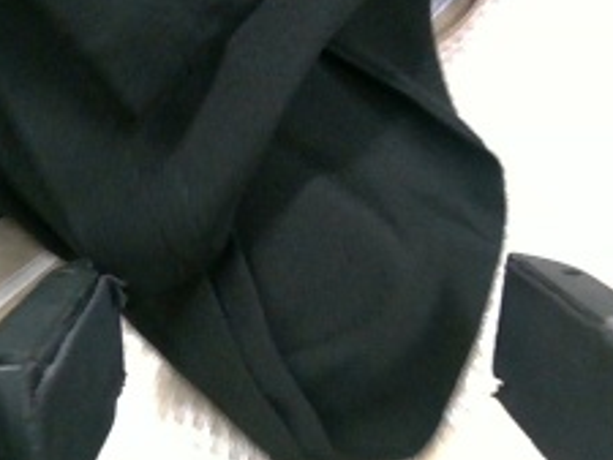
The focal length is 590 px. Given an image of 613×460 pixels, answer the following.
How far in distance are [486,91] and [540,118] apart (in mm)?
16

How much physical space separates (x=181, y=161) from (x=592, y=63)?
127 mm

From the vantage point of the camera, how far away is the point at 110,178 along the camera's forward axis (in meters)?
0.101

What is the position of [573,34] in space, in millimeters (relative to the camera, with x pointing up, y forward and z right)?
(56, 177, 76)

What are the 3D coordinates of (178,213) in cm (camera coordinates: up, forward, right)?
(0.3, 10.2, -2.2)

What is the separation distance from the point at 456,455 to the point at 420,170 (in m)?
0.061

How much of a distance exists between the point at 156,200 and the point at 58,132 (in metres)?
0.020

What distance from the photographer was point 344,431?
9.8cm

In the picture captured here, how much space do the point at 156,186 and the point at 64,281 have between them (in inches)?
1.00

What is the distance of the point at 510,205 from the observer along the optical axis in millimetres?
139

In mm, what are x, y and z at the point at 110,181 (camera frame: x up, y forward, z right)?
(8, 101, -34)

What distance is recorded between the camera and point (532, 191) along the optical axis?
14.3 cm

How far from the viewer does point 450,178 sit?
13.5 centimetres

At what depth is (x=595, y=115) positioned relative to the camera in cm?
16.4

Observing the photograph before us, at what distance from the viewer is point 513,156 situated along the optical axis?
0.498 feet

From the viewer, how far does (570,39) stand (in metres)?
0.176

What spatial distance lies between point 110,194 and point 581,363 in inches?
3.03

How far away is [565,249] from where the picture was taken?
132mm
